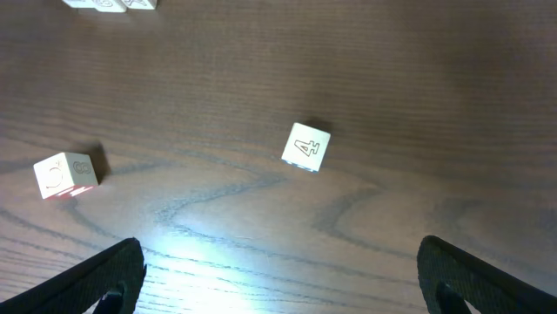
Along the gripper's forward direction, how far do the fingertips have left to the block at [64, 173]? 13.0 cm
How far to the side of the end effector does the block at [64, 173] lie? 17.4 cm left
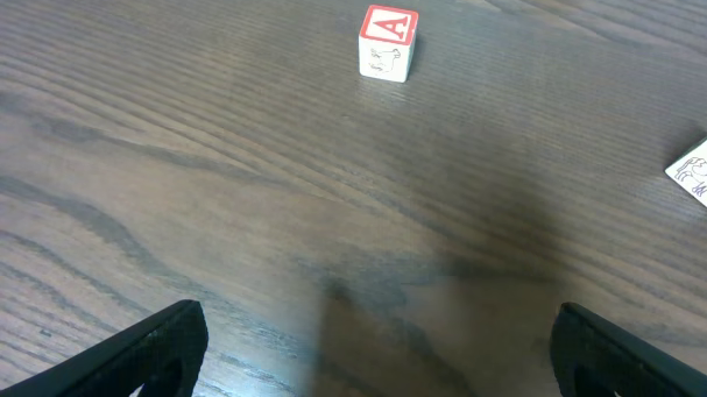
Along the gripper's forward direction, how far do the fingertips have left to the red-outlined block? 16.9 cm
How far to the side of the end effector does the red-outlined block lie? 0.9 cm right
